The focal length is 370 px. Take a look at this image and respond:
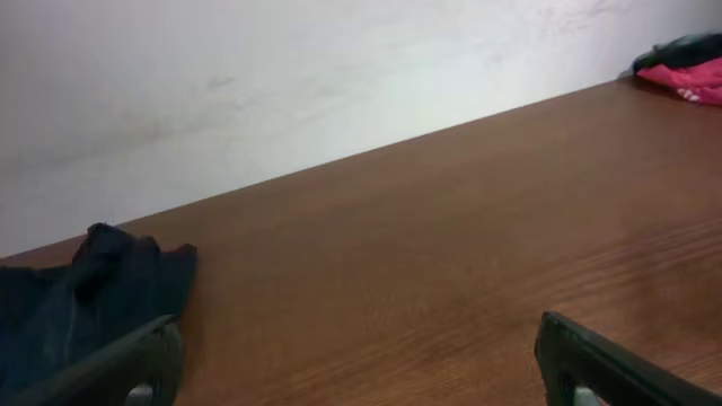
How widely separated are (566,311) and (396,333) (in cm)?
13.7

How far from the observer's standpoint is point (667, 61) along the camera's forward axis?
2.040 ft

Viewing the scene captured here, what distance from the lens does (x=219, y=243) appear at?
0.480m

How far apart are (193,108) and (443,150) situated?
1.264 feet

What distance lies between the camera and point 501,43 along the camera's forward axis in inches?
23.97

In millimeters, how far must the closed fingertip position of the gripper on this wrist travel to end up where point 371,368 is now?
207

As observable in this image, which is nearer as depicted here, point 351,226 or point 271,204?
point 351,226

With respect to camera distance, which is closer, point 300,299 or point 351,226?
point 300,299

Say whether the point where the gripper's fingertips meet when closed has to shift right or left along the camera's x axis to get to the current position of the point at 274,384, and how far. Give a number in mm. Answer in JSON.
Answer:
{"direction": "left", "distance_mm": 68}

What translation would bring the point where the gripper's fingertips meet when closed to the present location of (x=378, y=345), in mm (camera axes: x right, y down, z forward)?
(14, 81, 202)

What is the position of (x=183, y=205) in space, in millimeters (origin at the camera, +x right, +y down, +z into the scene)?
(-293, 3, 598)

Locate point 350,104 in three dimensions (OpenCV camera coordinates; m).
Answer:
(-0.020, -0.162, 0.595)

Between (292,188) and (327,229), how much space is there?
143 mm

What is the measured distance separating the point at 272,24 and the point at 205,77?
0.401 ft

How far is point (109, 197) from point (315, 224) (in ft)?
1.156

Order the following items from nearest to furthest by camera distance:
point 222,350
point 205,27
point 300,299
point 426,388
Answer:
1. point 426,388
2. point 222,350
3. point 300,299
4. point 205,27

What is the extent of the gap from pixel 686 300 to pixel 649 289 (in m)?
0.023

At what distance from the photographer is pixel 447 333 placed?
29.4 cm

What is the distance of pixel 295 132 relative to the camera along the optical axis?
595mm

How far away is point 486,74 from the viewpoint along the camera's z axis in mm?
628

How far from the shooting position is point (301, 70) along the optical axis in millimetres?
553

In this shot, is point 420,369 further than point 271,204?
No

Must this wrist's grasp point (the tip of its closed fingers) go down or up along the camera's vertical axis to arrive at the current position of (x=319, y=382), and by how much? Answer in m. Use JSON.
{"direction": "down", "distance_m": 0.103}

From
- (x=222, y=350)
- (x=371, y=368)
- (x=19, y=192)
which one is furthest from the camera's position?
(x=19, y=192)

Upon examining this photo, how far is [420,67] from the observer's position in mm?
594

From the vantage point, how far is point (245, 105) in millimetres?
557

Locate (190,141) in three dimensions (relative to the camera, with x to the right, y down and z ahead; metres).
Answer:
(-0.265, -0.096, 0.561)
